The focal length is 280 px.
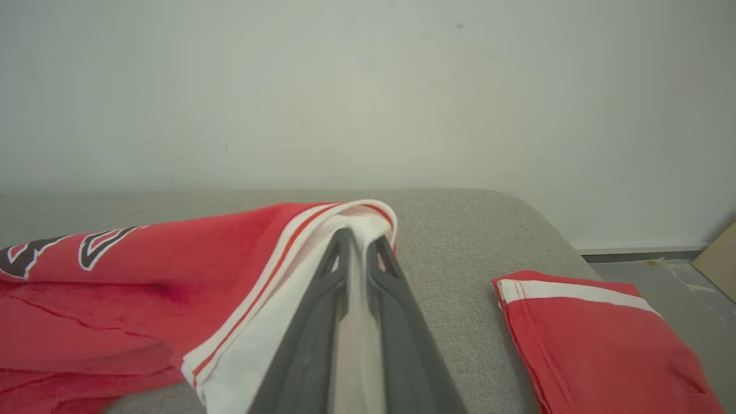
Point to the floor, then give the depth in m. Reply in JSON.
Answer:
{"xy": [662, 269], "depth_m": 0.748}

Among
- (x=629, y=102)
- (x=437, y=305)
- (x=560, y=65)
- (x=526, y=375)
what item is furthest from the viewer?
(x=629, y=102)

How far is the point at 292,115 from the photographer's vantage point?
461 millimetres

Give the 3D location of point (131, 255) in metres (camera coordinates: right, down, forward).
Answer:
(-0.134, 0.015, 0.155)

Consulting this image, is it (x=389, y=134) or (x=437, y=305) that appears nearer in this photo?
(x=437, y=305)

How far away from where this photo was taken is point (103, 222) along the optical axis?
31.7 centimetres

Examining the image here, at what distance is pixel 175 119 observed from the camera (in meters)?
0.449

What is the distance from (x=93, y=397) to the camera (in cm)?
17.0

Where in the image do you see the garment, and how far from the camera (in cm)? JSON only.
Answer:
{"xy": [144, 269], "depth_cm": 15.7}

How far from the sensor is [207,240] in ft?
0.481

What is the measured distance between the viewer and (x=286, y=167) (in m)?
0.515

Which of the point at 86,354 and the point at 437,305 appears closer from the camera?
the point at 86,354

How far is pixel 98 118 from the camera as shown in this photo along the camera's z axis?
1.426ft

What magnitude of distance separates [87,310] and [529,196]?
0.685m

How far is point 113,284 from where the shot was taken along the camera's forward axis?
0.166 metres

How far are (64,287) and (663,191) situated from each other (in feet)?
3.251

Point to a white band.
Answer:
(579, 292)

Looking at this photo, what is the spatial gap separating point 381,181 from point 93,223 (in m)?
0.425

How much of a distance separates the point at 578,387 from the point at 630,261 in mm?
845

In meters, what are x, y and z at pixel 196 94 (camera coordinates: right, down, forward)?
(-0.269, -0.209, 0.429)
